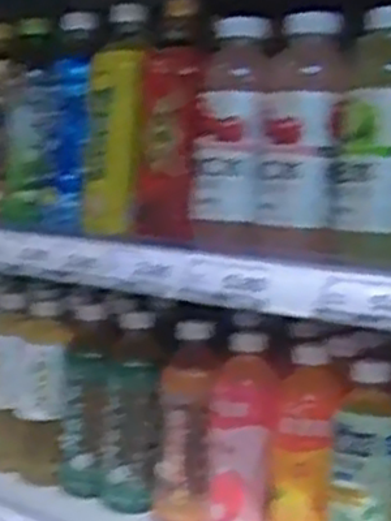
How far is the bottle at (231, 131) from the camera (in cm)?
80.2
